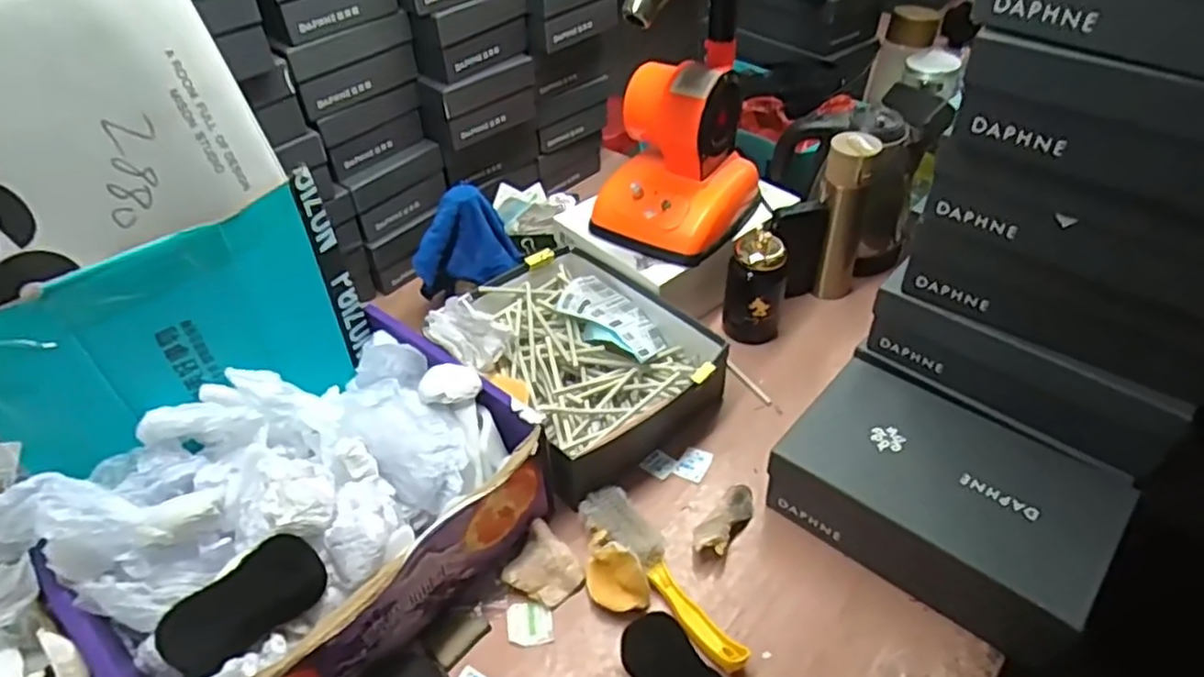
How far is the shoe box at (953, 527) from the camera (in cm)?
74.1
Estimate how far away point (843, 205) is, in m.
0.98
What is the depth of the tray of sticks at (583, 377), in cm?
91.6
